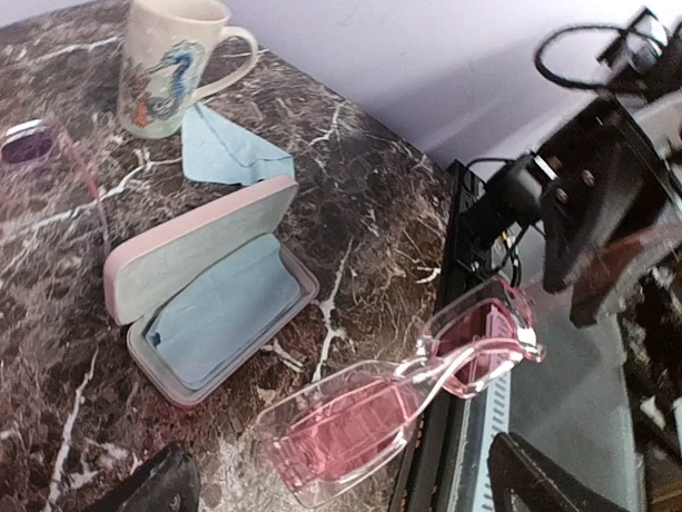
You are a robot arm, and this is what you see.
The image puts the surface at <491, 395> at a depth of 37.6 cm.
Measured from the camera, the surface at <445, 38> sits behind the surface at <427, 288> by 15.3 cm.
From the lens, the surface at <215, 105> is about 43.7 cm away.
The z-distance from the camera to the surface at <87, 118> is 31.9 cm.
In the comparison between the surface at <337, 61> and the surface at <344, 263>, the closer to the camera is the surface at <344, 263>.
